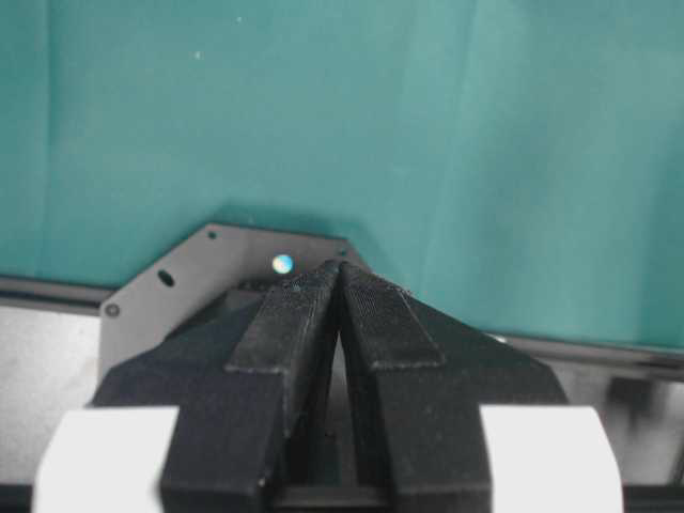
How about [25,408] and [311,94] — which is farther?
[25,408]

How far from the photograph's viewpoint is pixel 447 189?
0.41 meters

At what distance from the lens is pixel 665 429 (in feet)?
1.55

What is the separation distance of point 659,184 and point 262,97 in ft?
0.82

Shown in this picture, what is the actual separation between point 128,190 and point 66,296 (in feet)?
0.26

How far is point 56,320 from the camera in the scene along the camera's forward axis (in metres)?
0.43

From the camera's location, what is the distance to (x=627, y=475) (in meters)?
0.48

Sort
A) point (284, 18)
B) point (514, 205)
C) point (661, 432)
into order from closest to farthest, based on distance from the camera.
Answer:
point (284, 18) < point (514, 205) < point (661, 432)

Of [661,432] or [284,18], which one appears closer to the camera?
[284,18]

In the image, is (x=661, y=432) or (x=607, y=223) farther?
(x=661, y=432)

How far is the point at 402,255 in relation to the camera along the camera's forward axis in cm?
42.6

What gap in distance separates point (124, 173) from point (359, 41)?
0.16 metres

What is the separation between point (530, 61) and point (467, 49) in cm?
3.8

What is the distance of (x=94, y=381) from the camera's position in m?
0.44

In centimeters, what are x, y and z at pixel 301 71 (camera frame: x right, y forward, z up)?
(-1.6, 38.9, 10.3)

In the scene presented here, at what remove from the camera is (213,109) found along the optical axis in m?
0.39

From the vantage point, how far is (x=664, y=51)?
15.64 inches

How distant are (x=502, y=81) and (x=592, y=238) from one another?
0.12m

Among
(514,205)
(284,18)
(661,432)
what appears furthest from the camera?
(661,432)

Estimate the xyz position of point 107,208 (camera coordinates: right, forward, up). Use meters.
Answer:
(-0.133, 0.406, 0.026)

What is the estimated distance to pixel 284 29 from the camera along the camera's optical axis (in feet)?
1.25

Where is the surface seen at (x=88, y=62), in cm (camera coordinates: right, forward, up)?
(-13.6, 38.1, 10.6)

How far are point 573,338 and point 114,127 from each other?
1.043 ft
